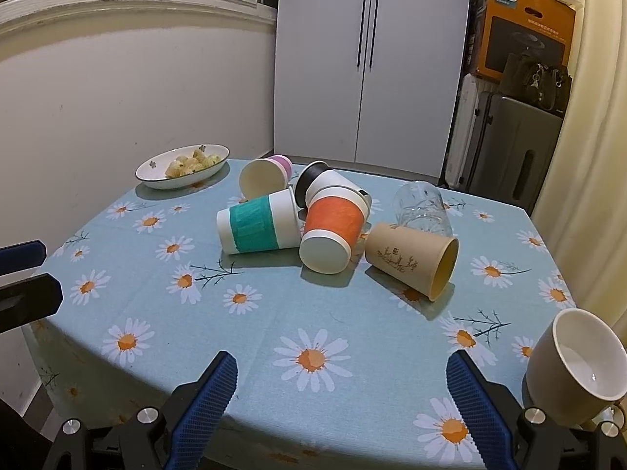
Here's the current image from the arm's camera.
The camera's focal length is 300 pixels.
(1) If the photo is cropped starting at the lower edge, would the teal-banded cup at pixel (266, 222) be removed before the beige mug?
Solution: No.
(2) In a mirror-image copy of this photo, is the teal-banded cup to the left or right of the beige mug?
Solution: Right.
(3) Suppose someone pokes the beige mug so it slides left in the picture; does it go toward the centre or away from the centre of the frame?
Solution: Toward the centre.
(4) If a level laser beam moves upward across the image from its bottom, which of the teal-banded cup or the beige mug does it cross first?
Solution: The beige mug.
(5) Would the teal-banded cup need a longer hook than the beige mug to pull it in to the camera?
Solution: Yes.
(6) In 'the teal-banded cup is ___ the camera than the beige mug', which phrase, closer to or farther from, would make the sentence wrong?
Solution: Closer to.
